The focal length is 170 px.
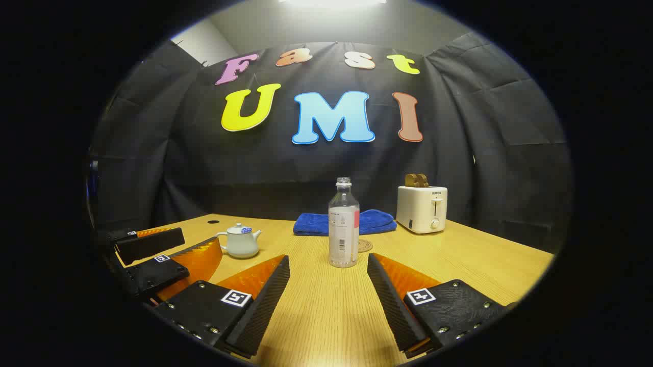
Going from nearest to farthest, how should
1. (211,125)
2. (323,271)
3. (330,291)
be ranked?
(330,291), (323,271), (211,125)

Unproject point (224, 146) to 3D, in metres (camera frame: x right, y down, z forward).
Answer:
(-0.508, -0.233, 0.651)

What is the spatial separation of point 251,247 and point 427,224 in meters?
0.488

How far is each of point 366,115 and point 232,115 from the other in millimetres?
658

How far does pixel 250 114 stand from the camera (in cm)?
64.6

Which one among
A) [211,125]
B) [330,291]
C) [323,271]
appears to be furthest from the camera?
[211,125]

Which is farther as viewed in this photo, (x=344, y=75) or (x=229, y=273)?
(x=344, y=75)

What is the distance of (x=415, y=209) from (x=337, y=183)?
31.3cm

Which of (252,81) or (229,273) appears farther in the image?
(252,81)

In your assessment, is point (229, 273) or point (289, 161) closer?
point (229, 273)

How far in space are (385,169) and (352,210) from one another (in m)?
0.464

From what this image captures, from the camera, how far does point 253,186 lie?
66.3 cm

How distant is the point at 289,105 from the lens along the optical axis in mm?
652

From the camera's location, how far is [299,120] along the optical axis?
2.140ft

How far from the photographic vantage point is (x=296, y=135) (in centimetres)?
65.2

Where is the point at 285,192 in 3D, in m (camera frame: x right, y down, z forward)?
(-0.176, 0.025, 0.665)

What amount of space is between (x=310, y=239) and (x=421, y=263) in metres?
0.309

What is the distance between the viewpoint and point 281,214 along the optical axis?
672mm

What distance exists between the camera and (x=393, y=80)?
659mm

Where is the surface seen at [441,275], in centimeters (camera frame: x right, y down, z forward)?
(21.0, 18.4, 19.9)

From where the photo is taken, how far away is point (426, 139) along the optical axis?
66.8 cm

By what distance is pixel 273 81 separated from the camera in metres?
0.651

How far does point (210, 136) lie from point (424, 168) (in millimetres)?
1098
